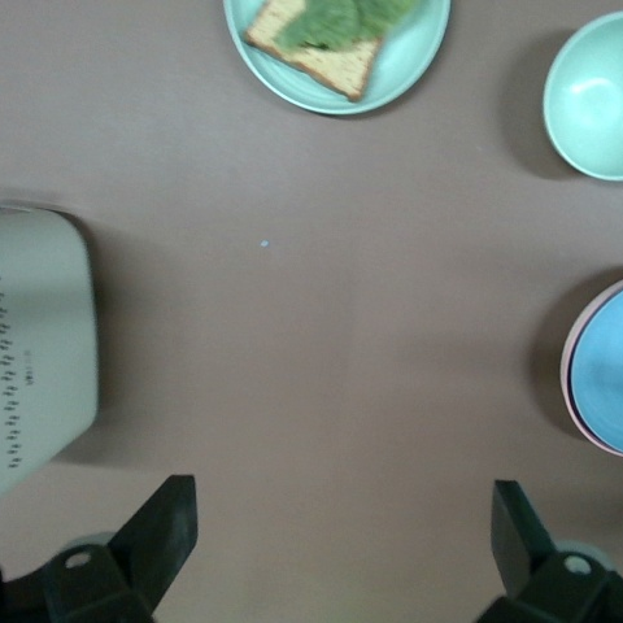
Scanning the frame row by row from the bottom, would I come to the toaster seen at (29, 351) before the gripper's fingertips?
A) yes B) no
B)
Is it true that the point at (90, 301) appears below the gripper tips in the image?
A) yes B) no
B)
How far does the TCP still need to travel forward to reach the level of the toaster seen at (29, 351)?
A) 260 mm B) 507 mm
A)
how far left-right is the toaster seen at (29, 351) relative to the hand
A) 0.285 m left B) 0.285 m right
A)
